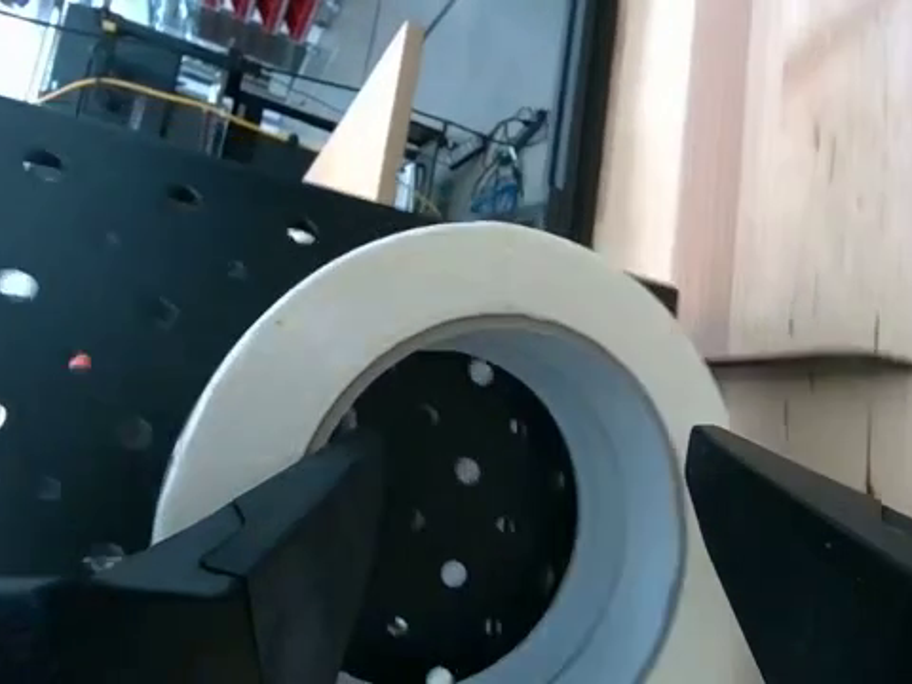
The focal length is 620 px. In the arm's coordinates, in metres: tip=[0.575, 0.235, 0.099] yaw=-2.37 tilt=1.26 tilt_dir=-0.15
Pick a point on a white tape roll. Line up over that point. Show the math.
White tape roll: pixel (489, 291)
Where the gripper would land: (676, 479)
Gap right in the picture ≈ 0.008 m (measured parallel to the ground, though from here the point appears left of the landing spot)
Gap up in the picture ≈ 0.026 m
Picture right, in the arm's axes = (cos(yaw), sin(yaw)) = (cos(-2.37), sin(-2.37)) = (-0.717, -0.697)
Picture up, in the arm's axes = (-sin(yaw), cos(yaw)) = (0.697, -0.717)
Move = gap right × picture right + gap up × picture up = 0.008 × (-0.717, -0.697) + 0.026 × (0.697, -0.717) = (0.012, -0.024) m
New position = tip + move = (0.575, 0.235) + (0.012, -0.024) = (0.587, 0.211) m
Length of the move = √(0.012² + (-0.024)²) = 0.027 m
Lined up before moving (within 0.02 m)? 0.027 ≥ 0.02, so no
